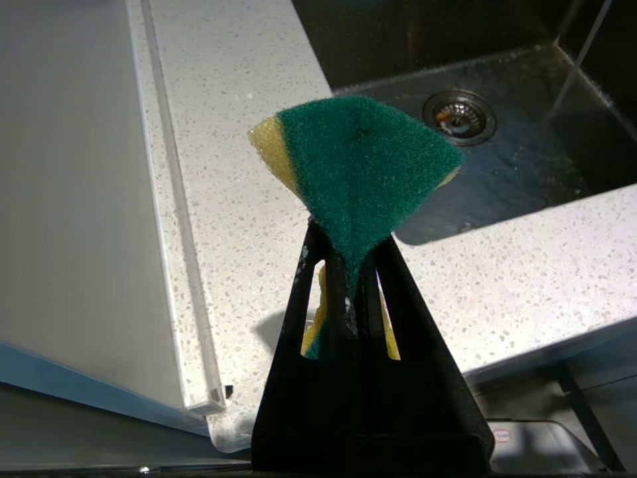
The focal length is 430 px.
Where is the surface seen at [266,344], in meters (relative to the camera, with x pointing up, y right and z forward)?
(-0.056, -0.028, 0.231)

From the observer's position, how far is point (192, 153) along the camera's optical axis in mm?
279

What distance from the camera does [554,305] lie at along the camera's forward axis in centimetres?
26.1

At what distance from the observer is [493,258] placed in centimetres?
27.2

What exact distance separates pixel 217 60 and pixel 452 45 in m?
0.39

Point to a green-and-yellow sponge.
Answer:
(361, 159)

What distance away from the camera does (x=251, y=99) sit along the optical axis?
309 millimetres

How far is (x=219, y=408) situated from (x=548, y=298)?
201 millimetres

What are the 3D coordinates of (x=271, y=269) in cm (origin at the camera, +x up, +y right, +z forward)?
(-1.8, -2.7, 24.7)

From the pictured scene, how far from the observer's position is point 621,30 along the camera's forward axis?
0.55m

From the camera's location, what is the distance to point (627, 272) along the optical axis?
0.891 ft

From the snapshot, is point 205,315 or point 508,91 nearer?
point 205,315

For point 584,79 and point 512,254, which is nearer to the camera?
point 512,254

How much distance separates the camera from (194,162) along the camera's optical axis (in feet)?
0.91

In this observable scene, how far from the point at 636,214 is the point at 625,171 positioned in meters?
0.34

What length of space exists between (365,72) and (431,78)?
97 mm

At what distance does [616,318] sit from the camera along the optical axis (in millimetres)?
260
